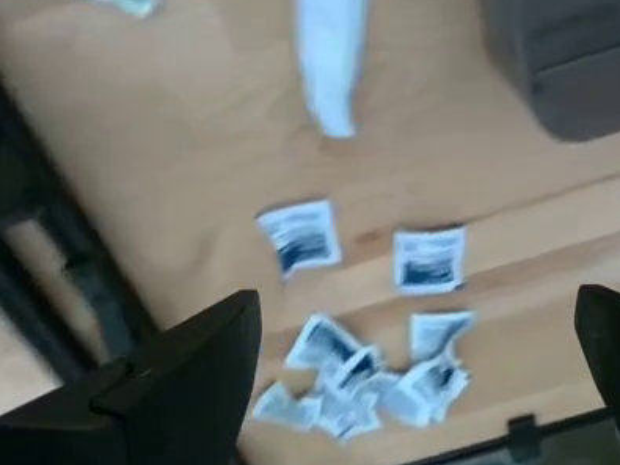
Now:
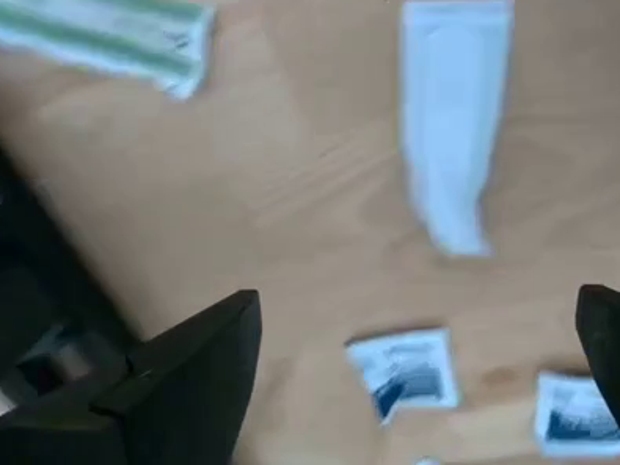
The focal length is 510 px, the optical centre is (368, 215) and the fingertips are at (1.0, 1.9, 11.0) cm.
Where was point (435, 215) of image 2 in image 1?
[320, 112]
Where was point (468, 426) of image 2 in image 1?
[348, 279]
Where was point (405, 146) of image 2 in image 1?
[300, 62]
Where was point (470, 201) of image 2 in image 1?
[343, 102]
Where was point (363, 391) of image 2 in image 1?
[269, 252]
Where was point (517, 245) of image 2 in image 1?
[376, 135]
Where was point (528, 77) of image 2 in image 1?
[378, 17]
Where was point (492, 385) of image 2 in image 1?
[362, 244]
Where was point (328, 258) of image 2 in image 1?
[244, 147]
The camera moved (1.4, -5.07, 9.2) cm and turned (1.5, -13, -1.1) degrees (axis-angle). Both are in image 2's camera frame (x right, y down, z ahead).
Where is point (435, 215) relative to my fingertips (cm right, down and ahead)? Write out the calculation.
Same point in image 1: (320, 112)
Lens distortion: small
Without the rotation = (320, 112) rotated by (-1.5, 13, 1.1) degrees = (438, 126)
Parallax in y = 126 − 215 = -89 px
Pixels from centre = 126 − 215 = -89 px
Depth = (focal length × move down − pixels from centre × move ahead) ÷ parallax = (510 × (-5.07) − (-89) × 9.2) ÷ (-89) = (-2585.7 − (-818.8)) ÷ (-89) = -1766.9 ÷ (-89) = 19.9 cm
Right of the camera = (x − centre x) × depth ÷ focal length = (435 − 368) × 19.9 ÷ 510 = 2.6 cm
Down from the camera = (y − centre y) × depth ÷ focal length = (215 − 215) × 19.9 ÷ 510 = 0.0 cm
Offset = (right, down, depth) − fingertips = (2.6, 0.0, 19.9) − (1.0, 1.9, 11.0) = (1.6, -1.9, 8.9) cm
Between the fingers? no
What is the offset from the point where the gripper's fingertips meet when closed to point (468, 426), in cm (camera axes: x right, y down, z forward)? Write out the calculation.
Same point in image 1: (348, 279)
Lens distortion: small
Without the rotation = (348, 279) rotated by (-1.5, 13, 1.1) degrees = (464, 295)
Parallax in y = 295 − 426 = -131 px
Pixels from centre = 295 − 215 = 80 px
Depth = (focal length × move down − pixels from centre × move ahead) ÷ parallax = (510 × (-5.07) − 80 × 9.2) ÷ (-131) = (-2585.7 − 736) ÷ (-131) = -3321.7 ÷ (-131) = 25.4 cm
Right of the camera = (x − centre x) × depth ÷ focal length = (468 − 368) × 25.4 ÷ 510 = 5.0 cm
Down from the camera = (y − centre y) × depth ÷ focal length = (426 − 215) × 25.4 ÷ 510 = 10.5 cm
Offset = (right, down, depth) − fingertips = (5.0, 10.5, 25.4) − (1.0, 1.9, 11.0) = (4.0, 8.6, 14.4) cm
Between the fingers? no
